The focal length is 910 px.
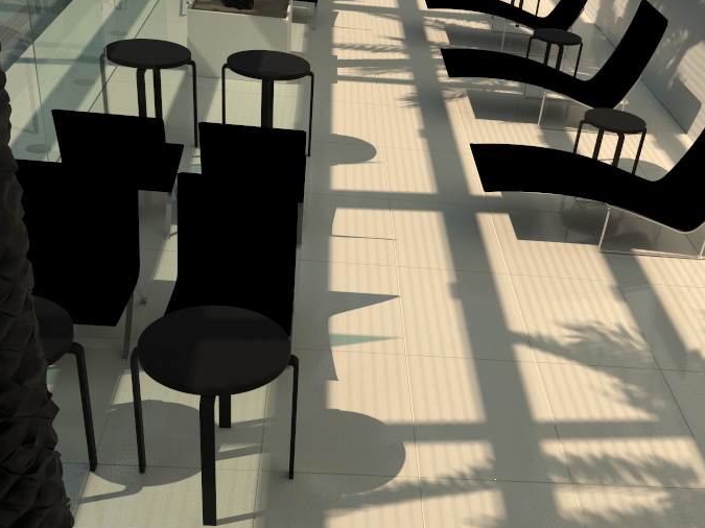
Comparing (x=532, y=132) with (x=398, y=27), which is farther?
(x=398, y=27)

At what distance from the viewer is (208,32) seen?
962 cm

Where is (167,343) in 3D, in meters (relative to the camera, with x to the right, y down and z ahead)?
(-0.83, 0.36, 4.15)

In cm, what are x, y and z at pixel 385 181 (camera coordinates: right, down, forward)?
(29, -69, 792)

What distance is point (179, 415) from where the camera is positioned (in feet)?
16.1

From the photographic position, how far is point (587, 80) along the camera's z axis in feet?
33.2

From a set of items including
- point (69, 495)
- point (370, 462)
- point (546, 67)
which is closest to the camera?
point (69, 495)

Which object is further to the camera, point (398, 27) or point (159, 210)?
point (398, 27)

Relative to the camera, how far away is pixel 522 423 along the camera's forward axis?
16.7 ft

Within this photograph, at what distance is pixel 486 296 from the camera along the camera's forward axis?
6.32m

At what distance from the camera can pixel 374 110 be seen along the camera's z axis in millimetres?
9438

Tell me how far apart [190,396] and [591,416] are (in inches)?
90.6

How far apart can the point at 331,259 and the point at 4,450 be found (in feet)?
15.0

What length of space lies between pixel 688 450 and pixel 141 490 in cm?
299

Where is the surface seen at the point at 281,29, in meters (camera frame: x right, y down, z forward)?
(-0.69, -2.31, 9.61)

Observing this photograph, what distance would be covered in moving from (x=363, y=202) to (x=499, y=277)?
1445 mm

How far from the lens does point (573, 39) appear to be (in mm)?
10556

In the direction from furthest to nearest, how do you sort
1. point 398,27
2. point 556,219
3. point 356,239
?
point 398,27, point 556,219, point 356,239

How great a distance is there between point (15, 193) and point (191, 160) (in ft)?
20.0

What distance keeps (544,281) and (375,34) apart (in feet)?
20.1

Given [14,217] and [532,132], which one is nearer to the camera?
[14,217]

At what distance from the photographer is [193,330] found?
426cm

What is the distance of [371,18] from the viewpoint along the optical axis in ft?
41.1
